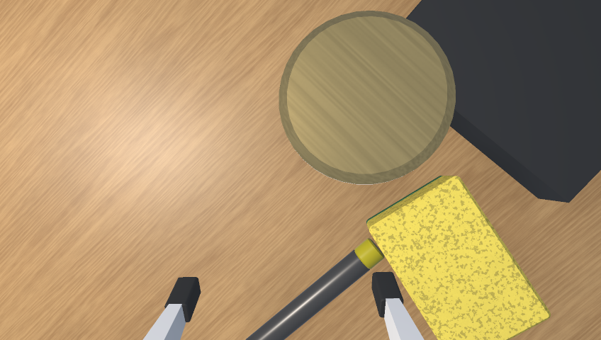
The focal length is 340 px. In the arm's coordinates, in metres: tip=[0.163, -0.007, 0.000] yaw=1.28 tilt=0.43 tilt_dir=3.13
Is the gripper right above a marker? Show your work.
Marker: pixel (320, 292)
Spot straight below the gripper: (306, 244)
Gap right in the image: about 0.011 m
Gap up in the image: about -0.029 m
Image right, in the arm's axes = (cos(yaw), sin(yaw)) = (cos(1.28), sin(1.28)) = (0.287, 0.958)
Image up, in the arm's axes = (-sin(yaw), cos(yaw)) = (-0.958, 0.287)
Move = gap right * image right + gap up * image up = 0.011 * (0.287, 0.958) + (-0.029) * (-0.958, 0.287) = (0.031, 0.002) m
Target = tip + move = (0.163, -0.007) + (0.031, 0.002) = (0.194, -0.005) m
Distance to move = sqrt(0.031^2 + 0.002^2) = 0.031 m
Lined up (within 0.02 m)? 0.031 >= 0.02, so no
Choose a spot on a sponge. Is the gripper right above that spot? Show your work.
Sponge: pixel (456, 264)
Spot straight below the gripper: (306, 244)
Gap right in the image: about 0.094 m
Gap up in the image: about -0.004 m
Image right, in the arm's axes = (cos(yaw), sin(yaw)) = (cos(1.28), sin(1.28)) = (0.287, 0.958)
Image up, in the arm's axes = (-sin(yaw), cos(yaw)) = (-0.958, 0.287)
Move = gap right * image right + gap up * image up = 0.094 * (0.287, 0.958) + (-0.004) * (-0.958, 0.287) = (0.031, 0.089) m
Target = tip + move = (0.163, -0.007) + (0.031, 0.089) = (0.194, 0.082) m
Distance to move = sqrt(0.031^2 + 0.089^2) = 0.094 m
Lined up (within 0.02 m)? 0.094 >= 0.02, so no
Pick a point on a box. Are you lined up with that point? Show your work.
Box: pixel (526, 85)
Spot straight below the gripper: (306, 244)
Gap right in the image: about 0.136 m
Gap up in the image: about 0.100 m
Image right, in the arm's axes = (cos(yaw), sin(yaw)) = (cos(1.28), sin(1.28)) = (0.287, 0.958)
Image up, in the arm's axes = (-sin(yaw), cos(yaw)) = (-0.958, 0.287)
Move = gap right * image right + gap up * image up = 0.136 * (0.287, 0.958) + 0.100 * (-0.958, 0.287) = (-0.057, 0.159) m
Target = tip + move = (0.163, -0.007) + (-0.057, 0.159) = (0.106, 0.152) m
Distance to move = sqrt((-0.057)^2 + 0.159^2) = 0.169 m
Lined up (within 0.02 m)? 0.169 >= 0.02, so no
